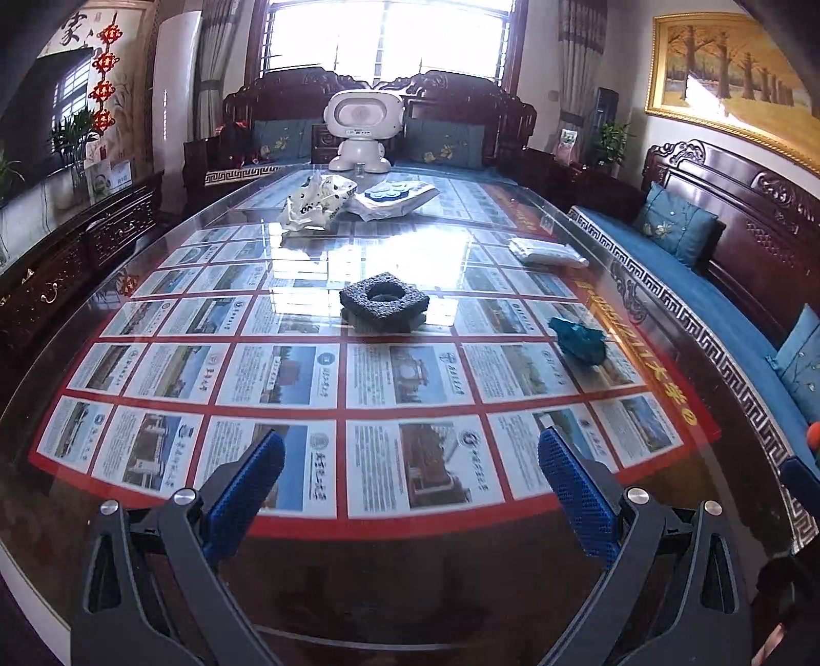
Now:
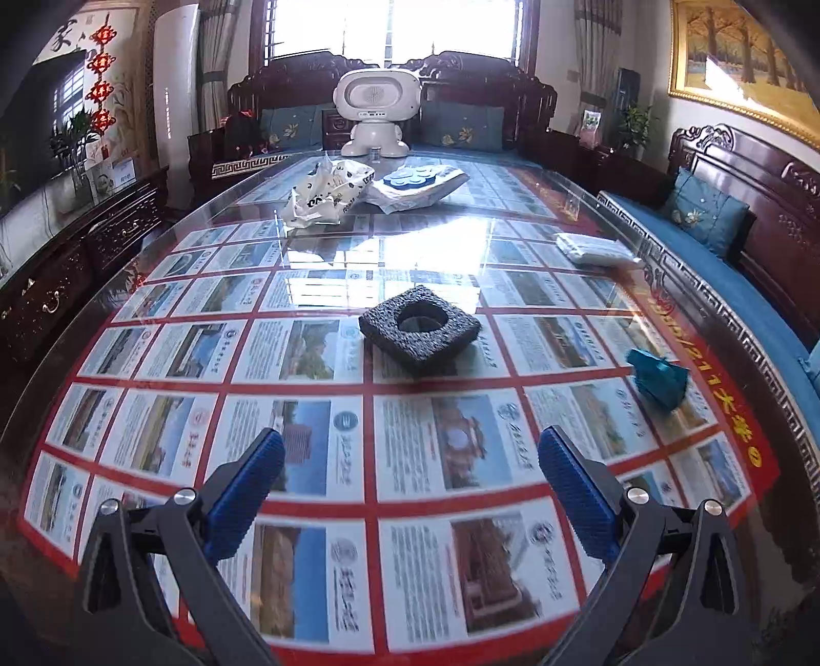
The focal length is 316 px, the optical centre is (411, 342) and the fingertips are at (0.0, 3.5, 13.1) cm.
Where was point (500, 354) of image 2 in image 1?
[445, 321]
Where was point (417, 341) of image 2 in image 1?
[380, 306]
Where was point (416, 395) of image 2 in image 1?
[379, 344]
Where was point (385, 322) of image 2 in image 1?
[358, 294]
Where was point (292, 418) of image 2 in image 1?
[287, 357]
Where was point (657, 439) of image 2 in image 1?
[578, 387]
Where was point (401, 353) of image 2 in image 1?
[368, 314]
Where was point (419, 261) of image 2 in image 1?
[396, 263]
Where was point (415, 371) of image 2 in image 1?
[379, 328]
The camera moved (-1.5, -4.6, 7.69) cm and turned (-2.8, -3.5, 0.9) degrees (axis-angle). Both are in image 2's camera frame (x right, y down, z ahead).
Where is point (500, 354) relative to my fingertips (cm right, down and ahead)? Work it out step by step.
Same point in image 1: (445, 321)
Lens distortion: small
Without the rotation = (445, 321) rotated by (2.8, 3.5, -0.9) degrees = (464, 304)
Disparity in y = 304 - 354 = -50 px
Pixels from centre = 304 - 342 = -38 px
Depth = (focal length * move down - pixels from centre * move ahead) / disparity = (316 * (-4.6) - (-38) * 7.69) / (-50) = (-1453.6 - (-292.22)) / (-50) = -1161.38 / (-50) = 23.2 cm
Right of the camera ≈ 6.7 cm
Down from the camera ≈ 1.0 cm
From the fingertips = (right, down, depth) - fingertips = (6.7, 1.0, 23.2) - (0.0, 3.5, 13.1) = (6.7, -2.5, 10.1) cm
Between the fingers? no
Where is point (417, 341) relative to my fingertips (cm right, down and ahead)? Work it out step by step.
Same point in image 1: (380, 306)
Lens distortion: small
Without the rotation = (380, 306) rotated by (2.8, 3.5, -0.9) degrees = (399, 291)
Disparity in y = 291 - 341 = -50 px
Pixels from centre = 291 - 342 = -51 px
Depth = (focal length * move down - pixels from centre * move ahead) / disparity = (316 * (-4.6) - (-51) * 7.69) / (-50) = (-1453.6 - (-392.19)) / (-50) = -1061.41 / (-50) = 21.2 cm
Right of the camera = (x - centre x) * depth / focal length = (417 - 411) * 21.2 / 316 = 0.4 cm
Down from the camera = (y - centre y) * depth / focal length = (341 - 342) * 21.2 / 316 = -0.1 cm
From the fingertips = (right, down, depth) - fingertips = (0.4, -0.1, 21.2) - (0.0, 3.5, 13.1) = (0.4, -3.6, 8.1) cm
Between the fingers? no
